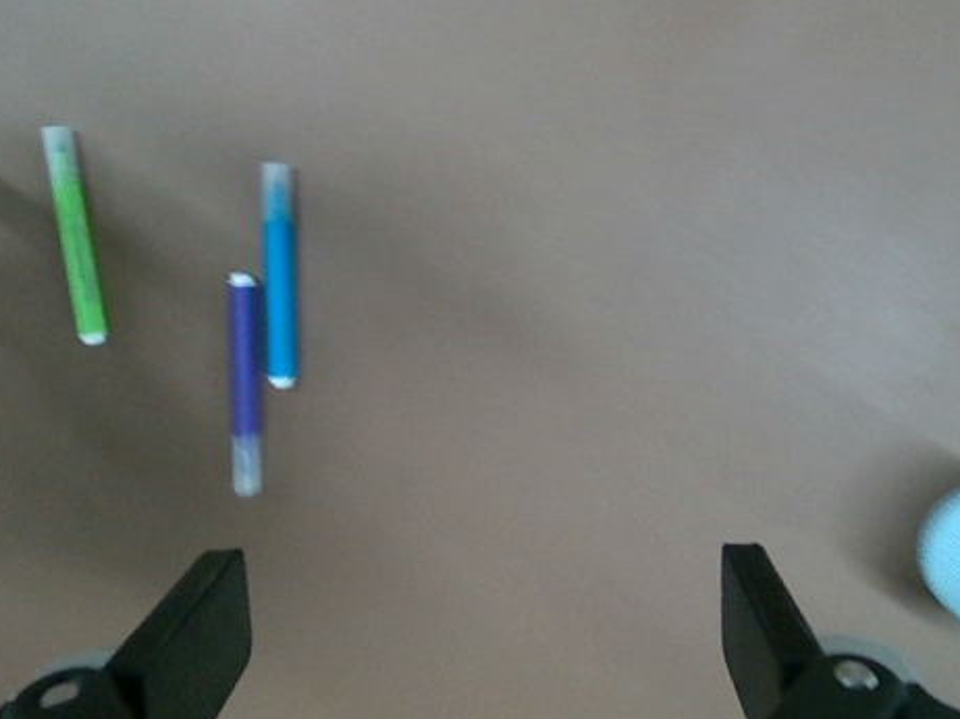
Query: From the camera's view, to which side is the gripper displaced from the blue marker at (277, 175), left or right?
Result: Right
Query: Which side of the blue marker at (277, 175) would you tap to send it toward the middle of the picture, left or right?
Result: Left
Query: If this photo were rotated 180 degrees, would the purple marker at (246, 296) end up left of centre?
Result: No
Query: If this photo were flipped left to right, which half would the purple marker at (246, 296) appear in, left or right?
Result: Right
